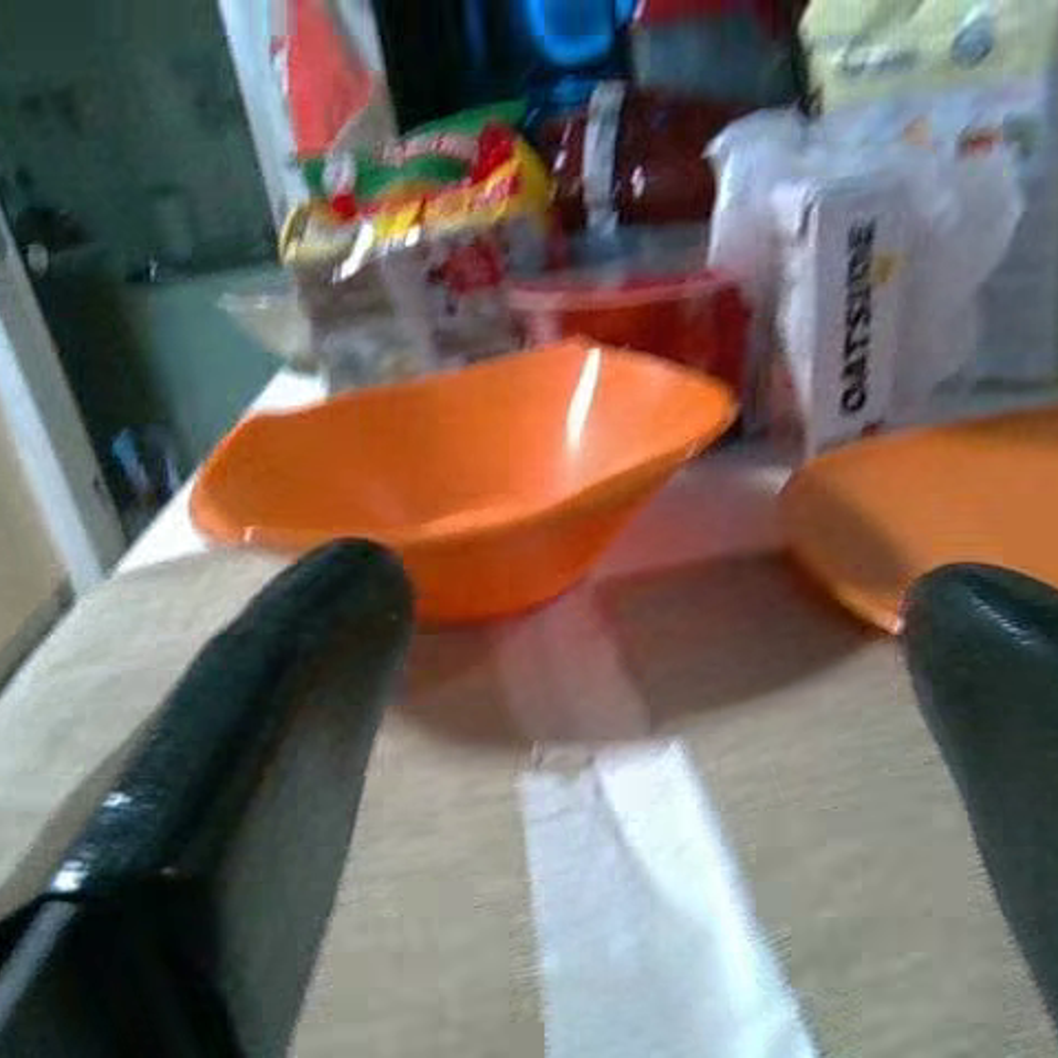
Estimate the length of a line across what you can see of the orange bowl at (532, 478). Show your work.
True size ≈ 14.3 cm
Opposite edges: (254, 545), (721, 433)
Size in pixels = √((721 - 254)² + (545 - 433)²) = 480 px
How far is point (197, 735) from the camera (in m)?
0.07
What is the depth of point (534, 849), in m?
0.21
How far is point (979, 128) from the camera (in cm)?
42.0
